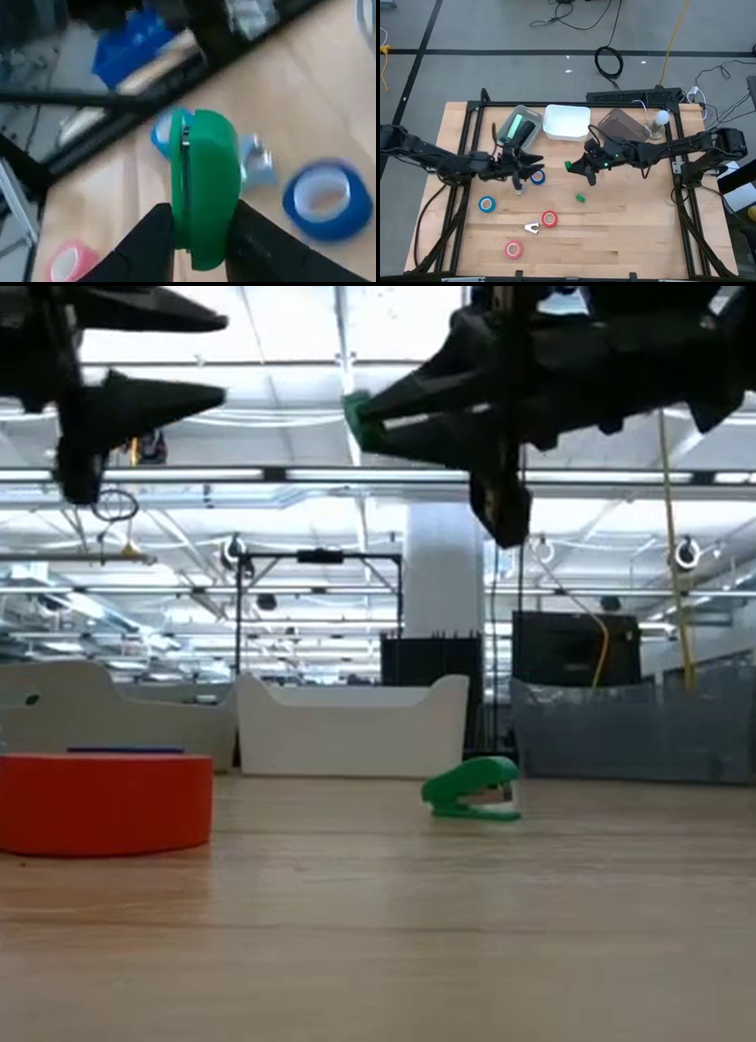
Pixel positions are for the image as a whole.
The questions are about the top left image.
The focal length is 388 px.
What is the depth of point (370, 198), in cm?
28.1
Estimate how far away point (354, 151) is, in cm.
32.5
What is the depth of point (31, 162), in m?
0.616
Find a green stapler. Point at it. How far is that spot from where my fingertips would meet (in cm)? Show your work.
Where the fingertips would meet: pixel (195, 217), depth: about 10.9 cm
Green stapler: pixel (202, 183), depth: about 9.1 cm
Forward = object depth - fingertip depth = 9.1 - 10.9 = -1.8 cm
Right of the fingertips: about 0.0 cm
Down from the fingertips: about -1.1 cm
Straight-line distance = sqrt(forward^2 + right^2 + down^2) = sqrt((-1.8)^2 + 0.0^2 + (-1.1)^2) = 2.1 cm
